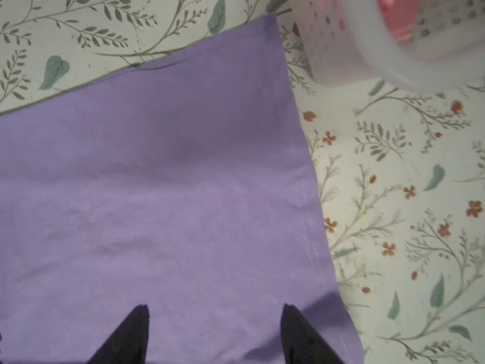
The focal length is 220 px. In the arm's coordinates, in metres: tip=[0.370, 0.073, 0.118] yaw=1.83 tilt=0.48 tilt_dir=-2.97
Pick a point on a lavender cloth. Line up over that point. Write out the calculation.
Lavender cloth: pixel (132, 193)
Spot straight below the gripper: (209, 252)
Error right in the image ≈ -0.068 m
Error up in the image ≈ 0.051 m
Image right, in the arm's axes = (cos(yaw), sin(yaw)) = (cos(1.83), sin(1.83)) = (-0.256, 0.967)
Image up, in the arm's axes = (-sin(yaw), cos(yaw)) = (-0.967, -0.256)
Move = error right · image right + error up · image up = -0.068 · (-0.256, 0.967) + 0.051 · (-0.967, -0.256) = (-0.032, -0.079) m
Target = tip + move = (0.370, 0.073) + (-0.032, -0.079) = (0.338, -0.006) m
Distance to move = √((-0.032)² + (-0.079)²) = 0.085 m
Lined up before moving (within 0.02 m)? 0.085 ≥ 0.02, so no
